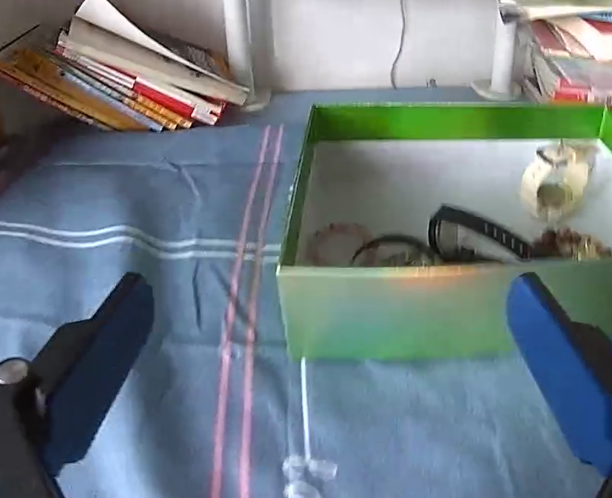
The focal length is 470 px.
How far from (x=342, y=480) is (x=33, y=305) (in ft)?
0.815

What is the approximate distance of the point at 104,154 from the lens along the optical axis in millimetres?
479

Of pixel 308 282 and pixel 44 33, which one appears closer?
pixel 308 282

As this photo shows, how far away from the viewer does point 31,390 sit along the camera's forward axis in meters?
0.072

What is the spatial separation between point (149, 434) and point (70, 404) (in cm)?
17.8

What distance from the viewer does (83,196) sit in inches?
16.50

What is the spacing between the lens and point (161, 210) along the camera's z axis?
39.8cm

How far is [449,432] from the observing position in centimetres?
22.6

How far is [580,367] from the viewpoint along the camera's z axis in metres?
0.075

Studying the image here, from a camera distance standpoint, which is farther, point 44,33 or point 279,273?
point 44,33

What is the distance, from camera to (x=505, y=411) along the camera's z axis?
229mm

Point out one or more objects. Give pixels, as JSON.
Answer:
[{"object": "pinkish bracelet", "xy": [338, 238]}, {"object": "thin bangle", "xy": [390, 247]}]

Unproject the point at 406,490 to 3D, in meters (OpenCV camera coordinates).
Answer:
(0.046, 0.121, 0.203)

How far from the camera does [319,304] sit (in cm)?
23.7

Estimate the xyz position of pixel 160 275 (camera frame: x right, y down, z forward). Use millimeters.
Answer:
(-107, 23, 334)

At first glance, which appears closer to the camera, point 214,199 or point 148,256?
point 148,256

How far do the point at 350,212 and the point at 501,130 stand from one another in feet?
0.499

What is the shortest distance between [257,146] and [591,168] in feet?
1.102
